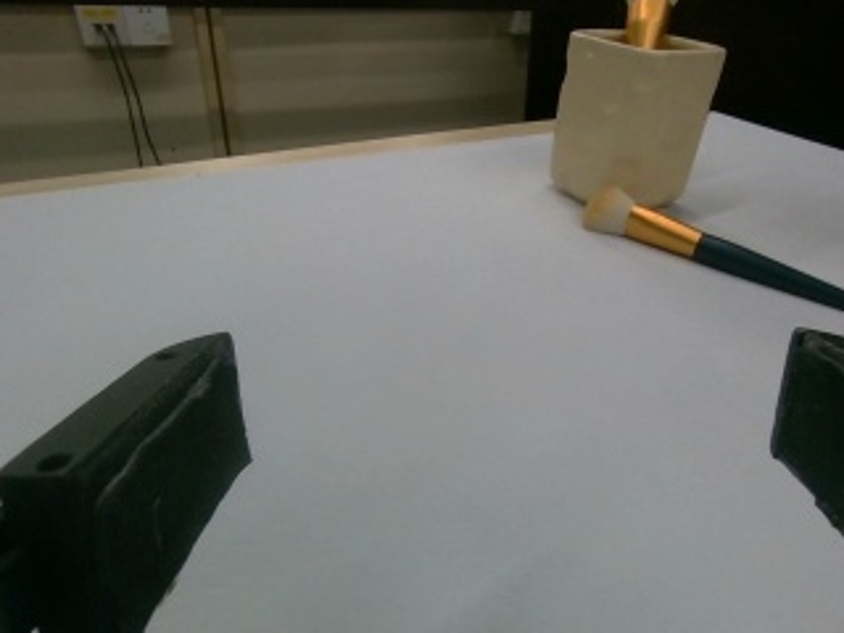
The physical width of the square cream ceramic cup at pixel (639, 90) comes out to 9.6 cm.
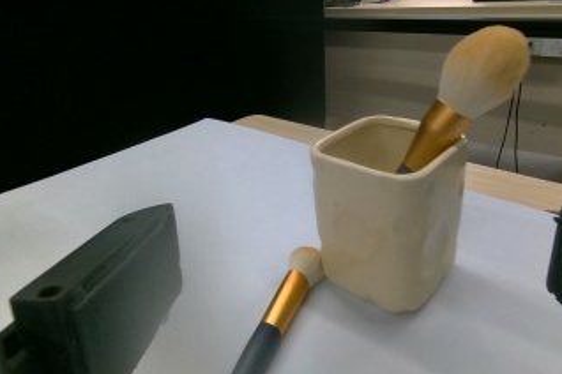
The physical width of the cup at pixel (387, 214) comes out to 9.5 cm.
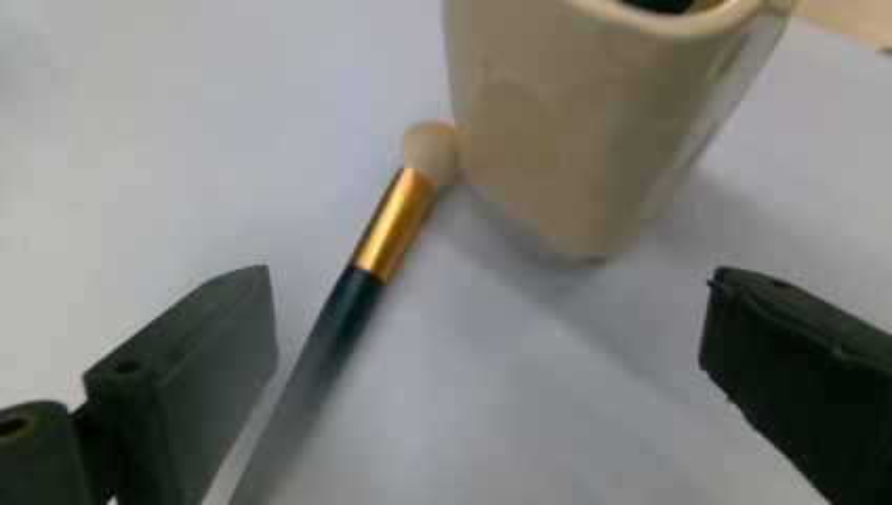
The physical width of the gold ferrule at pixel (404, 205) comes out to 1.7 cm.
